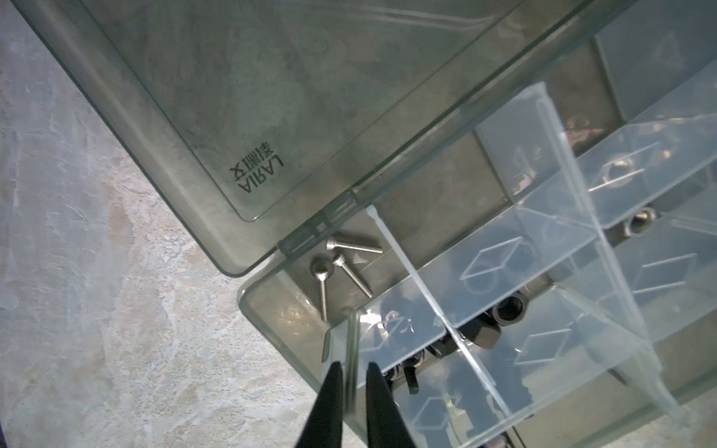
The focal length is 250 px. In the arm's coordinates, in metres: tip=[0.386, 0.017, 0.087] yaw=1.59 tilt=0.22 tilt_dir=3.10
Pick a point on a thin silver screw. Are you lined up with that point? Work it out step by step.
Thin silver screw: at (323, 296)
Going straight down, the gripper lands at: (355, 365)
Offset right in the picture ≈ -0.019 m
Offset up in the picture ≈ -0.010 m (measured in the arm's xy plane; from this camera angle, the point appears above the landing spot)
Picture right, in the arm's axes = (cos(yaw), sin(yaw)) = (cos(1.59), sin(1.59)) = (-0.019, 1.000)
Picture up, in the arm's axes = (-sin(yaw), cos(yaw)) = (-1.000, -0.019)
Move = offset right · picture right + offset up · picture up = -0.019 · (-0.019, 1.000) + (-0.010) · (-1.000, -0.019) = (0.010, -0.019) m
Target = tip + move = (0.386, 0.017) + (0.010, -0.019) = (0.396, -0.002) m
Length of the move = √(0.010² + (-0.019)²) = 0.021 m
Lined up (within 0.02 m)? 0.021 ≥ 0.02, so no
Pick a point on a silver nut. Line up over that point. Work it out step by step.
Silver nut: at (640, 225)
Going straight down, the gripper lands at: (355, 365)
Offset right in the picture ≈ 0.179 m
Offset up in the picture ≈ 0.034 m
Picture right, in the arm's axes = (cos(yaw), sin(yaw)) = (cos(1.59), sin(1.59)) = (-0.019, 1.000)
Picture up, in the arm's axes = (-sin(yaw), cos(yaw)) = (-1.000, -0.019)
Move = offset right · picture right + offset up · picture up = 0.179 · (-0.019, 1.000) + 0.034 · (-1.000, -0.019) = (-0.037, 0.178) m
Target = tip + move = (0.386, 0.017) + (-0.037, 0.178) = (0.349, 0.195) m
Length of the move = √((-0.037)² + 0.178²) = 0.182 m
Lined up already (within 0.02 m)? 0.182 ≥ 0.02, so no
